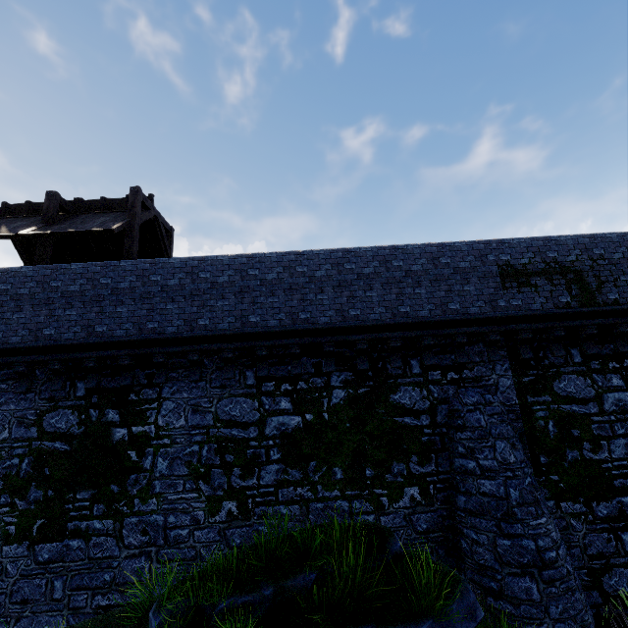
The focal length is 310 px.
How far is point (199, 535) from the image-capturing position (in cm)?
837

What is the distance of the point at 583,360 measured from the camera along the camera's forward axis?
9617 mm

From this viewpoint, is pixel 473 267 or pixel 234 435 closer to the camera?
pixel 234 435

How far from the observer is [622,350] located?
9500 mm

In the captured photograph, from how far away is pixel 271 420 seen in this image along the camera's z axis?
9.11 metres

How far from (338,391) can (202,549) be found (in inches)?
215

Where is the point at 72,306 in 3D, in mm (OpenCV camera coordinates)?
(-7252, -221, 9414)

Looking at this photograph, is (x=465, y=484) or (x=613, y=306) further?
(x=613, y=306)

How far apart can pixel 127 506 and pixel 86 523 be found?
1.09 metres

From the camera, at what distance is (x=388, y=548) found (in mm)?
5742

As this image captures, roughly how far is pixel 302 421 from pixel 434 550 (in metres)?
4.79

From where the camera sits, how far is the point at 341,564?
5.26 metres

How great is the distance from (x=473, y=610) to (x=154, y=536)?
768 cm

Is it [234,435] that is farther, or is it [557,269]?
[557,269]

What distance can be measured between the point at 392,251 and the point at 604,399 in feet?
25.2

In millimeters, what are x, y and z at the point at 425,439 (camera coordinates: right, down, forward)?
(3198, 3592, 9016)

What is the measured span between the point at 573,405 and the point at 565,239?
5171 millimetres

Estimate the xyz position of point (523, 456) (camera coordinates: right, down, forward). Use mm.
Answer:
(5494, 3744, 8234)

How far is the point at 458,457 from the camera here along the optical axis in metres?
8.53

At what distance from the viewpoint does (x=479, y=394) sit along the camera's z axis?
8922 millimetres

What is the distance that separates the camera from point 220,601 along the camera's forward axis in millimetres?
4648
